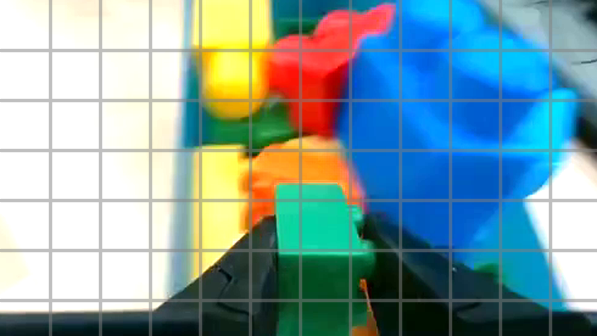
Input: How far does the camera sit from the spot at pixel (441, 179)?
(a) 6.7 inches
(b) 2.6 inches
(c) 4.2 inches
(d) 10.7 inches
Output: (c)
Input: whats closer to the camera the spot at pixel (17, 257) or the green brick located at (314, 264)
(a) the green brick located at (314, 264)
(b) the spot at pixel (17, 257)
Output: (a)
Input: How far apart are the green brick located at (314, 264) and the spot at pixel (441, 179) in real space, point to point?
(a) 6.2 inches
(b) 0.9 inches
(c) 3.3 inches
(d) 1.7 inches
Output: (d)
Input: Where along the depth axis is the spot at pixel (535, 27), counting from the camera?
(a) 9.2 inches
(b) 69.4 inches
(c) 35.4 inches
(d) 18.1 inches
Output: (b)
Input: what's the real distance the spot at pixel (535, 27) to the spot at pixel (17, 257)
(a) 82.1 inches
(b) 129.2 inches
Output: (a)
